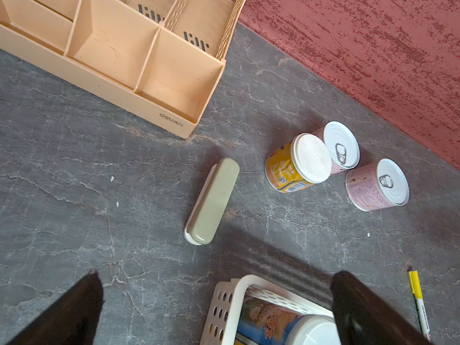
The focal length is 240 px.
the white-lidded can at pixel x=376, y=183 sideways distance from gripper:
10.2 inches to the right
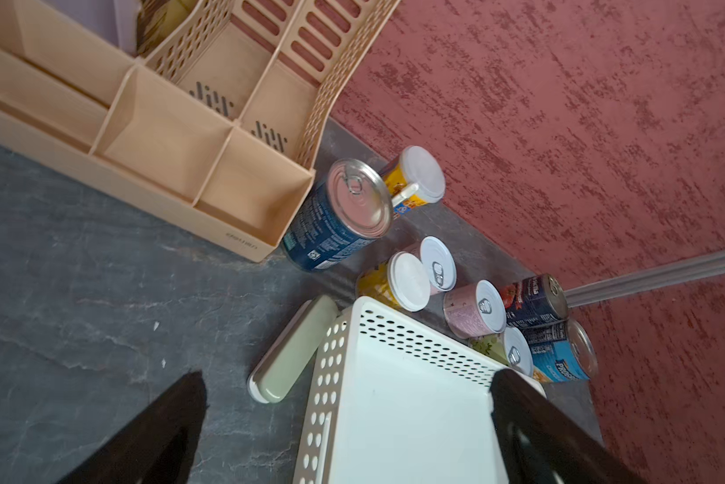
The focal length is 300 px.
the translucent lid at pixel x=420, y=167 sideways distance from gripper:
3.1 inches to the right
